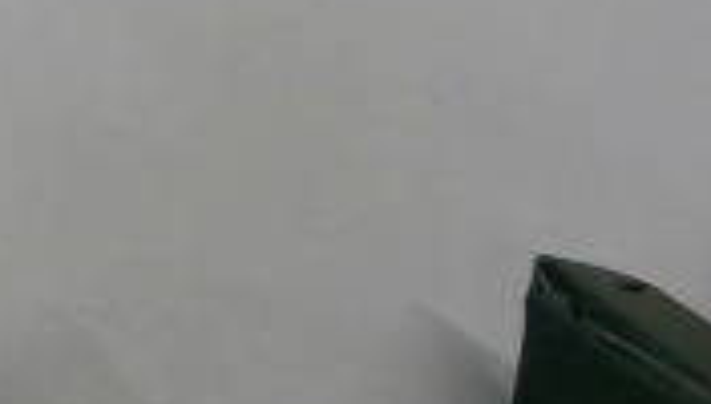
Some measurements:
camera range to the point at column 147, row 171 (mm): 124
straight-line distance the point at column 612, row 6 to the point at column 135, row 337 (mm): 97
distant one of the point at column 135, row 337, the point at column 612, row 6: point at column 612, row 6
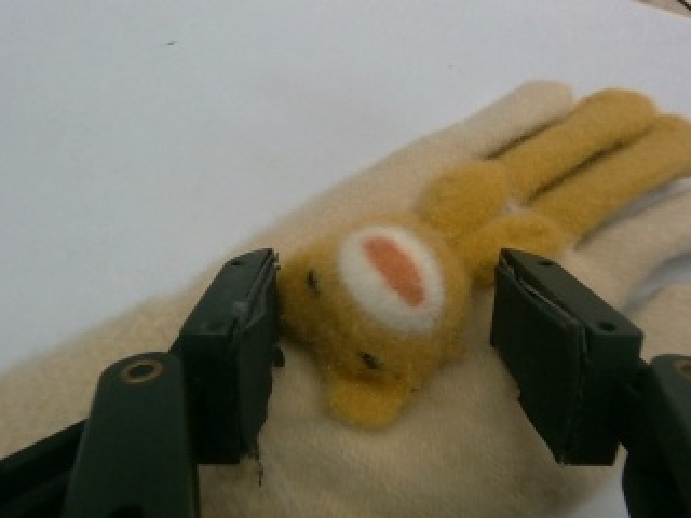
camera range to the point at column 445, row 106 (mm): 163
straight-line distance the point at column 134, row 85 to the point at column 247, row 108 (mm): 42
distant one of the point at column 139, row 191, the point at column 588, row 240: point at column 139, row 191
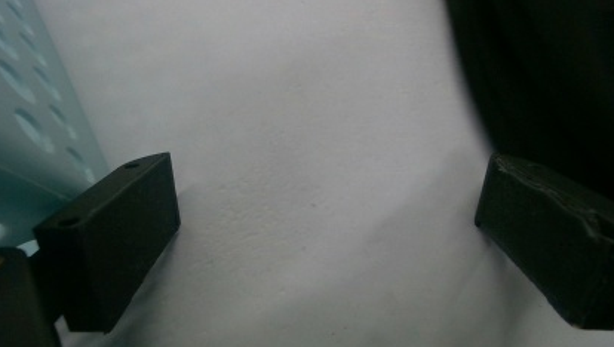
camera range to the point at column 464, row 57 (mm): 126
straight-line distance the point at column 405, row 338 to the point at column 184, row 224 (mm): 71
